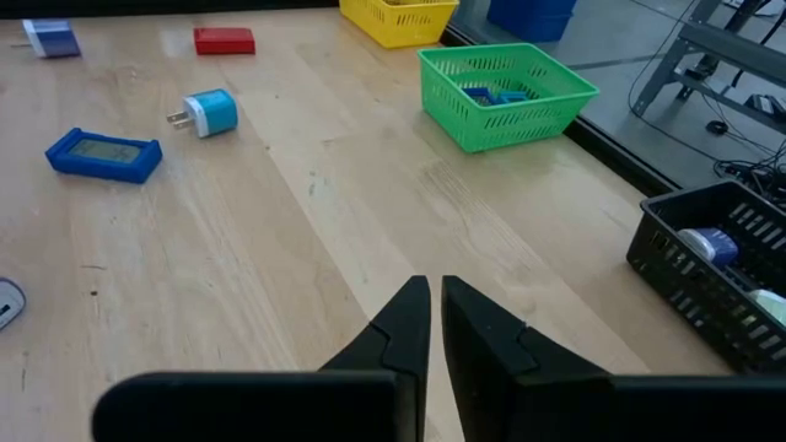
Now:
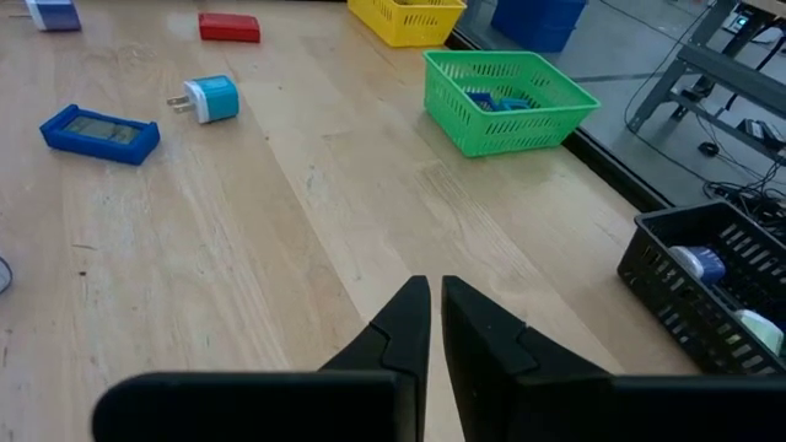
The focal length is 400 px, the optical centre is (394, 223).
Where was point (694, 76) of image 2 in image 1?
[697, 55]
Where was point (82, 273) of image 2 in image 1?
[94, 292]
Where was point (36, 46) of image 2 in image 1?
[37, 73]
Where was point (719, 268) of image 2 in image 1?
[731, 249]
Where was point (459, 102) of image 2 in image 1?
[456, 99]
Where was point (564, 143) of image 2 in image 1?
[565, 132]
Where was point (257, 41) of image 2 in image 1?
[252, 52]
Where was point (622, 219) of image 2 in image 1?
[628, 205]
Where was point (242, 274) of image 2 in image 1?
[249, 284]
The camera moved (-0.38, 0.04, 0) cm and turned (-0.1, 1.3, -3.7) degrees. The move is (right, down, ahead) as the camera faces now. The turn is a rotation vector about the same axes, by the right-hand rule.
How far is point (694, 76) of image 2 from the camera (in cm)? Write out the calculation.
Match in image 1: (697, 55)
Lens distortion: small
With the camera's turn undone = (697, 55) rotated by (0.1, -1.3, 3.7) degrees = (693, 76)
Parallax in x = 693 − 694 = -1 px, too small to triangulate
Depth by eye ≈ 237.1 cm
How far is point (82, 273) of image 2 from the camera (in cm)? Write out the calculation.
Match in image 1: (94, 292)
Lens distortion: small
With the camera's turn undone = (94, 292) rotated by (0.1, -1.3, 3.7) degrees = (76, 272)
Parallax in x = 76 − 82 = -6 px, too small to triangulate
Depth by eye ≈ 22.1 cm
